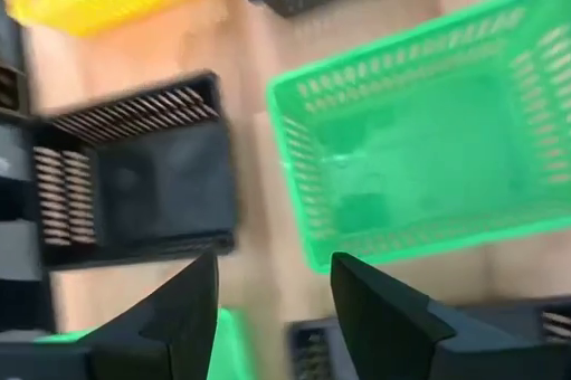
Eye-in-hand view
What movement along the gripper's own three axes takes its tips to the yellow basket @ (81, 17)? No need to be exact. left by 6 in; up by 4 in; forward by 9 in
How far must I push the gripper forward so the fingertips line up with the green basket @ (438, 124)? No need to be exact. roughly 5 in
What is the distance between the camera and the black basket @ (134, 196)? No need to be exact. roughly 12 in
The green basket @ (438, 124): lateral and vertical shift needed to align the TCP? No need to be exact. right by 4 in; up by 1 in
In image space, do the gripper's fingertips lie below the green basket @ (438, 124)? yes
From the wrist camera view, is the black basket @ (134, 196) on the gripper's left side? yes
